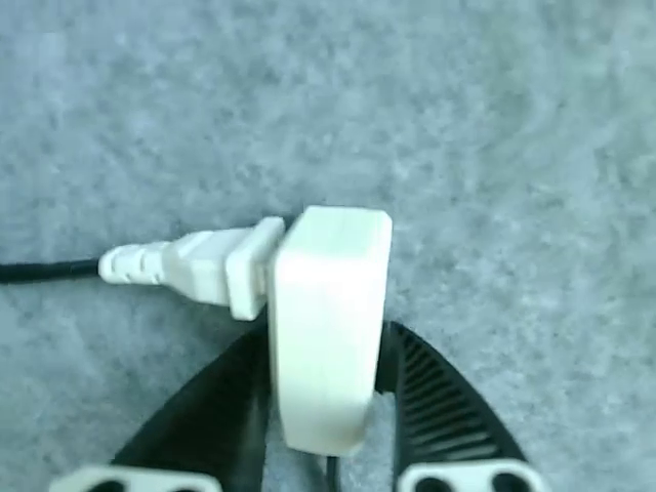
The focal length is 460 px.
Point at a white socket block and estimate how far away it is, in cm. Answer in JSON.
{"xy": [329, 265], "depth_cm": 9.8}
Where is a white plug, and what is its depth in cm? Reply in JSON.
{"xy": [215, 267], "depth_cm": 11.7}
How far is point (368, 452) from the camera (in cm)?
15.3
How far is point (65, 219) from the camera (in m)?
0.137
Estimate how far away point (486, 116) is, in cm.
12.9
